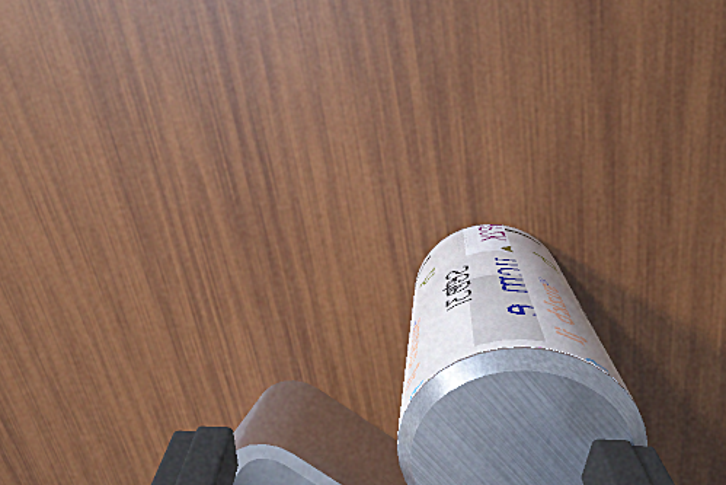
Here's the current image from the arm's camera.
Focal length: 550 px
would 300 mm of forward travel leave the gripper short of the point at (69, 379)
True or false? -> False.
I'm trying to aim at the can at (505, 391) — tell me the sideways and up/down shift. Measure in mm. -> 24 right and 9 up
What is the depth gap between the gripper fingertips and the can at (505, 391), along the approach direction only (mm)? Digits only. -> 13
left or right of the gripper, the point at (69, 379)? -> left
